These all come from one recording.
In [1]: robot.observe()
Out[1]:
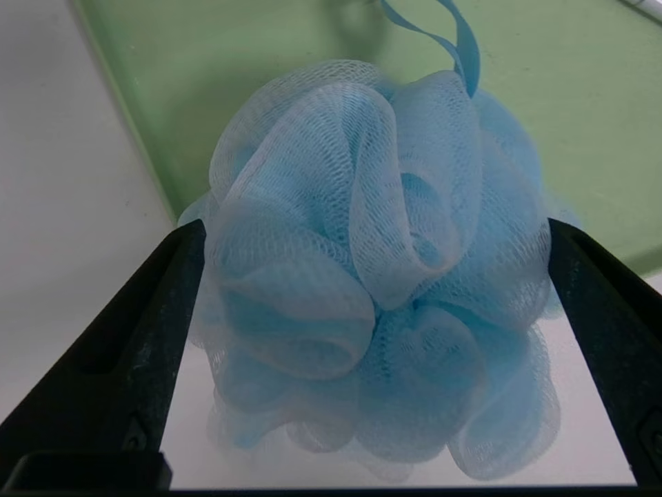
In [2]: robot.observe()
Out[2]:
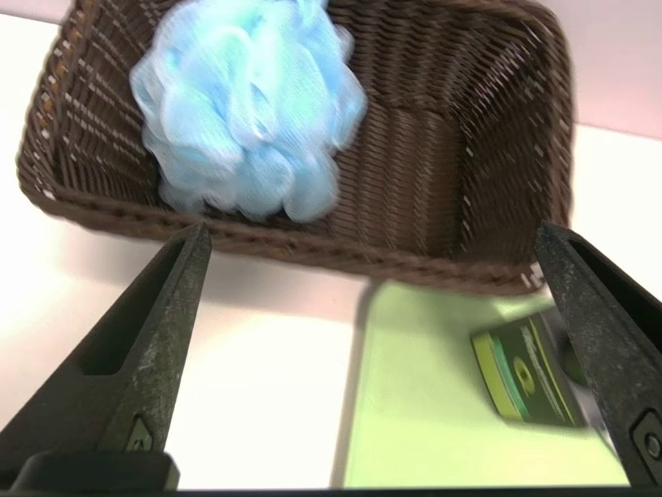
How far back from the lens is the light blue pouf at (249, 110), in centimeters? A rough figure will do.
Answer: 23 centimeters
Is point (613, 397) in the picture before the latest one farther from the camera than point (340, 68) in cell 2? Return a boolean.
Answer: false
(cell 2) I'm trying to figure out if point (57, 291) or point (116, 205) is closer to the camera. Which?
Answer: point (116, 205)
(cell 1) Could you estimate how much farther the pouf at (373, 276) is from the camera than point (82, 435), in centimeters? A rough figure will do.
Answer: 4 centimeters
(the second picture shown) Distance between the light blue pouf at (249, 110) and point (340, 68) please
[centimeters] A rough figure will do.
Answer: 7 centimeters
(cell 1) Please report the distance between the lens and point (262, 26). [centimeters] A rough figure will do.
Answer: 19 centimeters
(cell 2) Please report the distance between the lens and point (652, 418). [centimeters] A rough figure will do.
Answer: 8 centimeters
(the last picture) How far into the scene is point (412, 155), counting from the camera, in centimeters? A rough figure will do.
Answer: 35 centimeters
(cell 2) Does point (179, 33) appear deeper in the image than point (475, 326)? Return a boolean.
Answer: false
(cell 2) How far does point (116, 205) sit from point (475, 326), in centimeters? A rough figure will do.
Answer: 25 centimeters
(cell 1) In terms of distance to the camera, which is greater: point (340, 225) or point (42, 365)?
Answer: point (42, 365)
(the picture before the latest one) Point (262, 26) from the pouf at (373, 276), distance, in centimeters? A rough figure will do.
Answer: 14 centimeters
